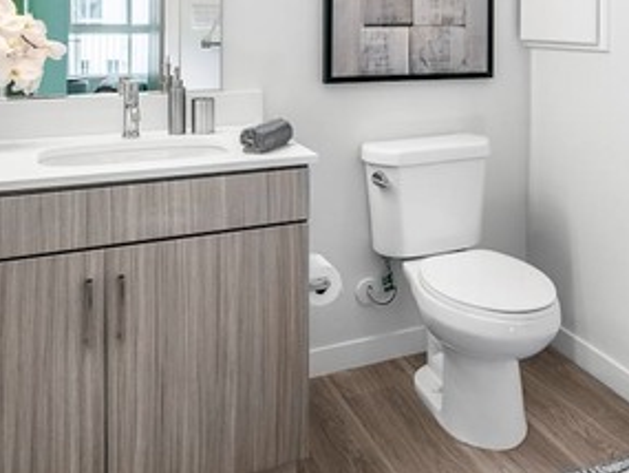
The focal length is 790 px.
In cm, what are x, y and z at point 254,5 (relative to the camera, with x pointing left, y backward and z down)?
(19, -251, -74)

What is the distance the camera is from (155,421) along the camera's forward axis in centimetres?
194

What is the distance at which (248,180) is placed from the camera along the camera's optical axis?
1941 mm

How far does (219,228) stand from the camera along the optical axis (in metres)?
1.93

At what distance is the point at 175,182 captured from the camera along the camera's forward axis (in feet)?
6.13

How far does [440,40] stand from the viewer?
8.97 feet

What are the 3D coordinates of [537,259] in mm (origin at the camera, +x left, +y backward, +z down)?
(-857, -2969, 88)

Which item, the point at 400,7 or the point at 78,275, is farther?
the point at 400,7

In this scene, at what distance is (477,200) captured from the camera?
264 centimetres

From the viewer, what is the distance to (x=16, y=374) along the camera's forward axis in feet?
5.94

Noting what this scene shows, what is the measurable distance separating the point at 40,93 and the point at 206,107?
46 cm

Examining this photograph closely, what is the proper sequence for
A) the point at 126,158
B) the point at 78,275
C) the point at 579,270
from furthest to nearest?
the point at 579,270 → the point at 126,158 → the point at 78,275

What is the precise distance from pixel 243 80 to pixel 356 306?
0.89 m

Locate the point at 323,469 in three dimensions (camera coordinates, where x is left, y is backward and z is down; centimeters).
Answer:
(-3, -225, 63)

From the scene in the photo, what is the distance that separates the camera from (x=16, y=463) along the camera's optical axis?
1.84m

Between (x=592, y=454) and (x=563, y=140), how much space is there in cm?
108

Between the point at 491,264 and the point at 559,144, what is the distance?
2.14 ft

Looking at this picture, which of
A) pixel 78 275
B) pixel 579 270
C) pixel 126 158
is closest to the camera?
pixel 78 275

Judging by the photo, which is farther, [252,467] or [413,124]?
[413,124]

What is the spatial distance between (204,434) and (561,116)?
1628mm

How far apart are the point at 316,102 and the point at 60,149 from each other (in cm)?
86

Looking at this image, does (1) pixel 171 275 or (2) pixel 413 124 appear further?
(2) pixel 413 124

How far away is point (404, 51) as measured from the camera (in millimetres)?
2698
